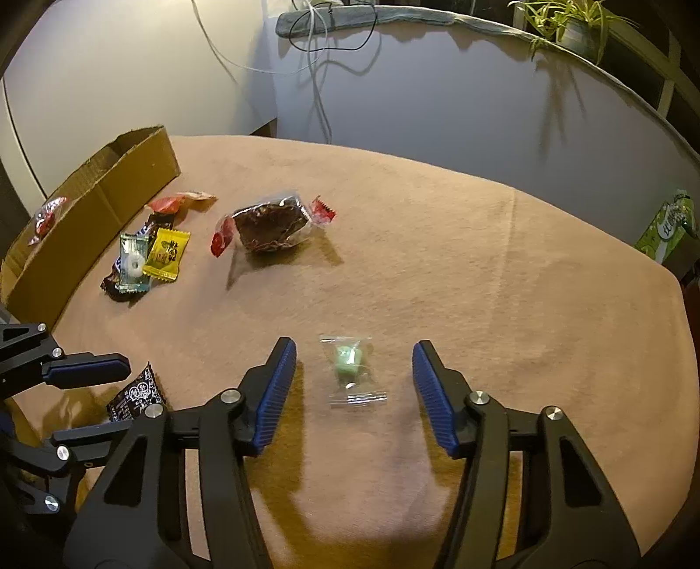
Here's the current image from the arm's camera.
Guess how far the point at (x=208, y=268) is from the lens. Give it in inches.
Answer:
I'd say 6.6 in.
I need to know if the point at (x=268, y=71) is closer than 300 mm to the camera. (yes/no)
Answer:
No.
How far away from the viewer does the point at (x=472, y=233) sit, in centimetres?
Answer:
18.1 cm from the camera.
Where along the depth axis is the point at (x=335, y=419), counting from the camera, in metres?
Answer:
Looks like 0.112 m.
